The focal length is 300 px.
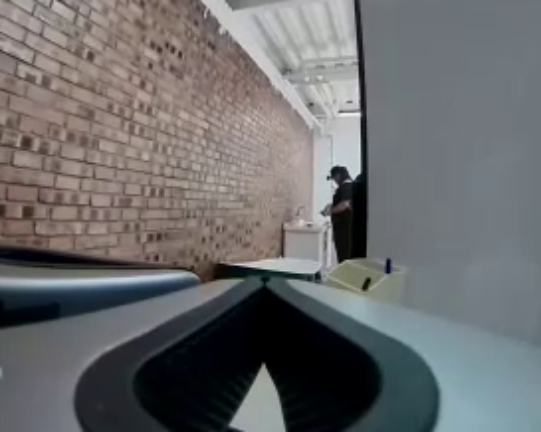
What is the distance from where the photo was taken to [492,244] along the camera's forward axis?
0.387m

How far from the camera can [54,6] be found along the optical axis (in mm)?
818

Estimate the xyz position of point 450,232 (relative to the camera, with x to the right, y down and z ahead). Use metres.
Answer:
(0.290, 0.038, 0.452)

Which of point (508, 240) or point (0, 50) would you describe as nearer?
point (508, 240)

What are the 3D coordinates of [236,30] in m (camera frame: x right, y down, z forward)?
(-0.292, -1.515, 2.145)

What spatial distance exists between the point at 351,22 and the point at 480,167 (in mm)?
2805

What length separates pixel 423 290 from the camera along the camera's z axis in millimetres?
507

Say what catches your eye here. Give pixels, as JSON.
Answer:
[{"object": "box", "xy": [367, 278]}]

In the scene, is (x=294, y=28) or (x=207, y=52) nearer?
(x=207, y=52)

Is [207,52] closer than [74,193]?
No

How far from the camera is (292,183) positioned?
12.894 feet

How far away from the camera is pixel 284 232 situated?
3.612 meters

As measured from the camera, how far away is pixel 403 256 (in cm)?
54.7

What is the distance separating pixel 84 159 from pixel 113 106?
29.2 centimetres

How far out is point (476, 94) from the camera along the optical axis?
15.11 inches

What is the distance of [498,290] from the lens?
0.380 meters

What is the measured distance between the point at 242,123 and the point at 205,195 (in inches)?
30.77

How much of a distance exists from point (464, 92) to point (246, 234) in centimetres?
238.0
